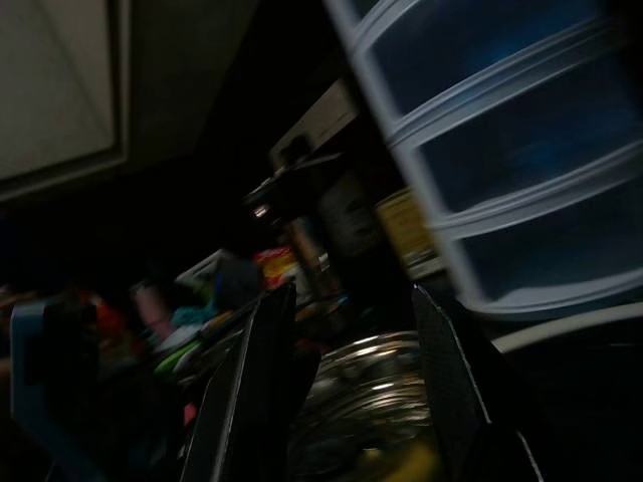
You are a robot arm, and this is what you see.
Camera-to-point at 160,96 range, in cm? Digits only. -> 100.1
What's the range from the camera to the point at 228,359, in cm? Digits only. -> 7.8
Can you tell me which is farther away, the point at 232,32 or the point at 475,110? -> point at 232,32
Need depth of the point at 123,118 from the camera. Answer in cm. Digits only. -> 101.5
Depth to the point at 431,227, please. Answer in cm. Digits only. -> 44.1
Let me know the depth of the point at 401,124. Answer in cm. Digits only. -> 40.3
How far is the point at 228,359 located from the point at 160,96, in cm? Digits only. -> 105.9
Roughly how far is the point at 431,227 from the point at 475,110 in the actual scene, in cm? Digits only. -> 13.4
